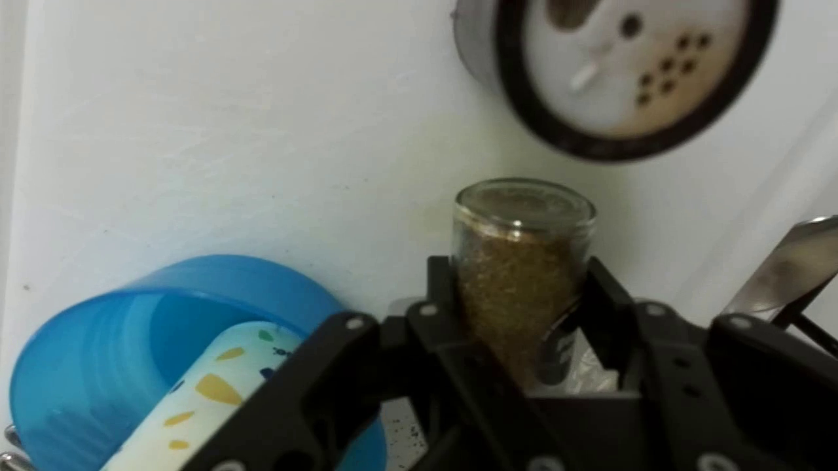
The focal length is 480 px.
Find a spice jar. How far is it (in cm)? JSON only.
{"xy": [522, 218], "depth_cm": 13.4}
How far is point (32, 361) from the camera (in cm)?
14.8
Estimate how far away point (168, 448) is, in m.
0.122
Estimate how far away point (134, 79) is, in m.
0.157
